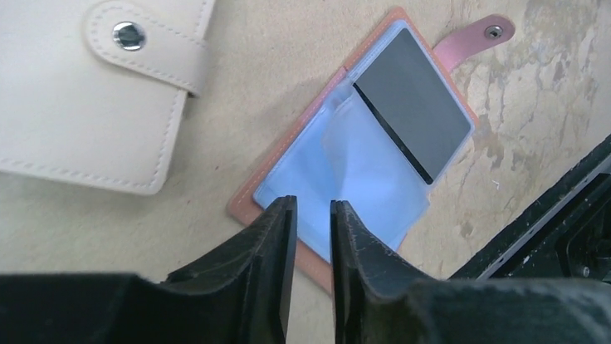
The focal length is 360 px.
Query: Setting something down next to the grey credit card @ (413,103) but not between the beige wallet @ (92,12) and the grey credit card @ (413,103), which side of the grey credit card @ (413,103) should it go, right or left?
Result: right
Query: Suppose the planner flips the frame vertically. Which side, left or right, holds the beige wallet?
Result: left
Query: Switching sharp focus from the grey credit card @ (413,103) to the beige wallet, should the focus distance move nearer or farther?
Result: nearer
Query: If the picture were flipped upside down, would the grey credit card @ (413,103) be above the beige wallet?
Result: yes
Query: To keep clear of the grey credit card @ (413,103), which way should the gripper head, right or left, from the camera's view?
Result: left
